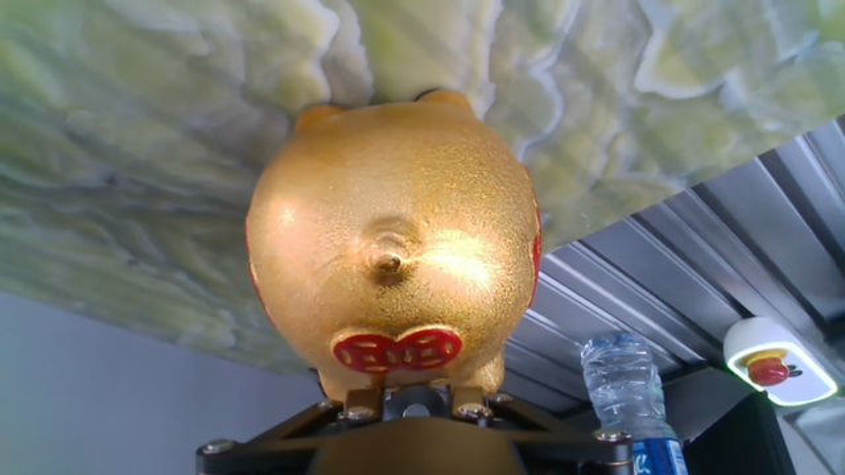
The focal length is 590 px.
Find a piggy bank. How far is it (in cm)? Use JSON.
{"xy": [394, 217], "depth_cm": 21.2}
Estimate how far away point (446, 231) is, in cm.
21.5
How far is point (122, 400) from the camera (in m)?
0.56
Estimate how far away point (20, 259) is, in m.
0.38
